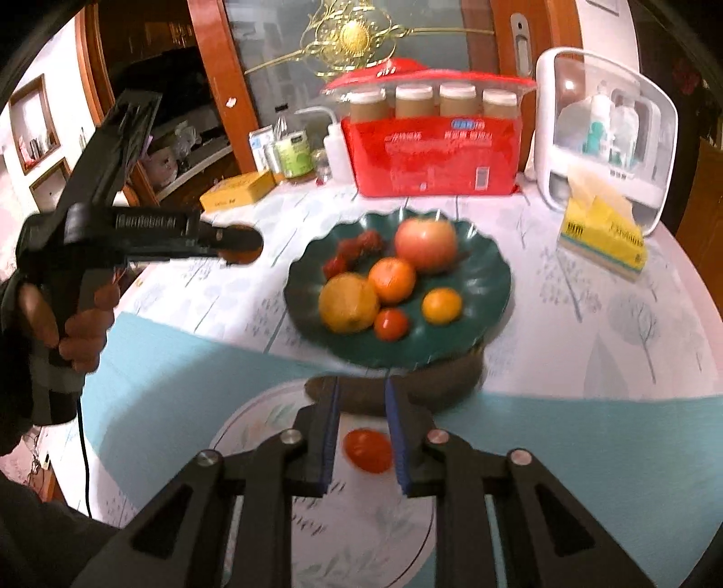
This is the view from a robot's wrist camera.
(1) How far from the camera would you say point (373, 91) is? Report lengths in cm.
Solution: That's 31 centimetres.
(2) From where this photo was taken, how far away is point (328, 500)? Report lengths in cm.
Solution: It's 17 centimetres away.
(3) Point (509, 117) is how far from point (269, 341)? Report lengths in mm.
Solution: Somewhere around 448 millimetres.
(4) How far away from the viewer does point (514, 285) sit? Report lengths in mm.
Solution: 271 millimetres.
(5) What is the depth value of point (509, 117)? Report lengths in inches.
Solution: Point (509, 117) sits about 11 inches away.
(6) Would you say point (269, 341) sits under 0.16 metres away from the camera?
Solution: No.
